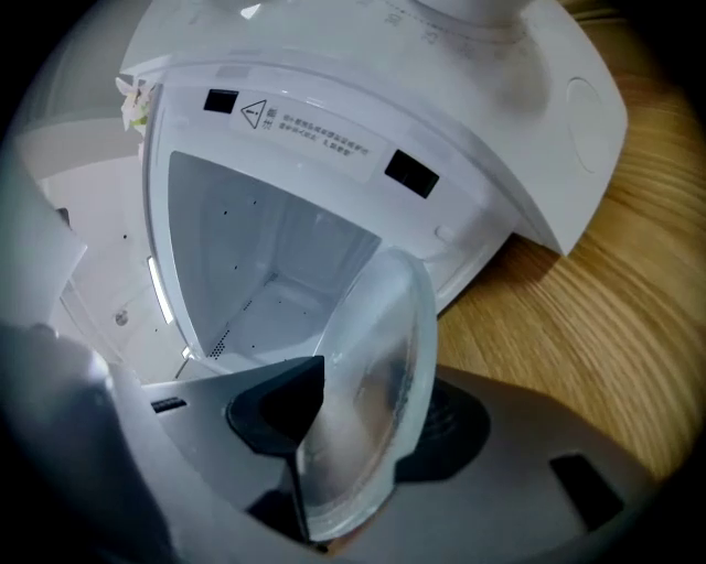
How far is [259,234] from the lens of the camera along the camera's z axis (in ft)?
0.89

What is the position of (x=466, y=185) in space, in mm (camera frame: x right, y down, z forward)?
(49, -42, 62)

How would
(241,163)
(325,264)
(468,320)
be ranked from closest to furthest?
(241,163), (468,320), (325,264)

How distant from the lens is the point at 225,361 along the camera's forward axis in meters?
0.21

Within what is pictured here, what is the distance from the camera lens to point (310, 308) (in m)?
0.39

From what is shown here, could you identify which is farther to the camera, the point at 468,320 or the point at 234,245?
the point at 234,245

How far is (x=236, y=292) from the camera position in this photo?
259 millimetres

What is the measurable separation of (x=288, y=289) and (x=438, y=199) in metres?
0.39

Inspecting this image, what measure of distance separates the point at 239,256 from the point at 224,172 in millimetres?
155

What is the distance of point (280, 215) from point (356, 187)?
292 millimetres

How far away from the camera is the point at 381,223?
7.6 centimetres

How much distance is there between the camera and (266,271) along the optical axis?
0.35m

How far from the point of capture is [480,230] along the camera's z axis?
7.3 cm

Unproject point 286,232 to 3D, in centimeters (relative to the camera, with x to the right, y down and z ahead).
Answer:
(-15.0, -9.6, 33.2)

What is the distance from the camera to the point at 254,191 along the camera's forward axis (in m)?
0.20

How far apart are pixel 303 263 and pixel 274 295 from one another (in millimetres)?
101

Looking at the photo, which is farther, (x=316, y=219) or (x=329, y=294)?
(x=329, y=294)

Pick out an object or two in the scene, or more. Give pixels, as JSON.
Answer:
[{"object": "open microwave", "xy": [332, 100]}, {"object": "turntable plate", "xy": [381, 343]}, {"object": "wooden counter", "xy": [574, 321]}]
